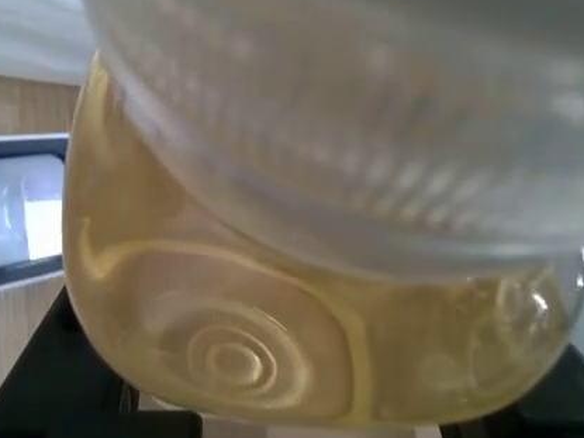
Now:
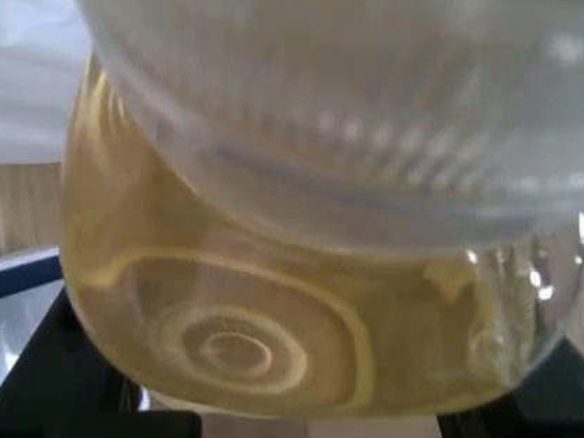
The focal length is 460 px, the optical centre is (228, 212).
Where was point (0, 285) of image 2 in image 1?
[0, 149]
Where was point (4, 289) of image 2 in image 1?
[3, 152]
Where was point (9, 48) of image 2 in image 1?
out of view
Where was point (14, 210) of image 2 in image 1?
[22, 115]
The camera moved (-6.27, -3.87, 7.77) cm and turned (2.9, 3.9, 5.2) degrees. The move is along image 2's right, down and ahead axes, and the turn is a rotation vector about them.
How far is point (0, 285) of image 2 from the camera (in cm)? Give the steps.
Same point in image 1: (0, 149)
Lens distortion: small
With the camera's turn undone = (0, 149) rotated by (-2.9, -3.9, -5.2) degrees = (-43, 194)
Parallax in y = 194 - 285 = -91 px
Pixels from centre = 194 - 212 = -18 px
Depth = (focal length * move down - pixels from centre * move ahead) / parallax = (460 * (-3.87) - (-18) * 7.77) / (-91) = (-1780.2 - (-139.86)) / (-91) = -1640.34 / (-91) = 18.0 cm
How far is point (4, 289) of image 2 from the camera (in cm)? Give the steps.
Same point in image 1: (3, 152)
Lens distortion: small
With the camera's turn undone = (3, 152) rotated by (-2.9, -3.9, -5.2) degrees = (-40, 196)
Parallax in y = 196 - 289 = -93 px
Pixels from centre = 196 - 212 = -16 px
Depth = (focal length * move down - pixels from centre * move ahead) / parallax = (460 * (-3.87) - (-16) * 7.77) / (-93) = (-1780.2 - (-124.32)) / (-93) = -1655.88 / (-93) = 17.8 cm
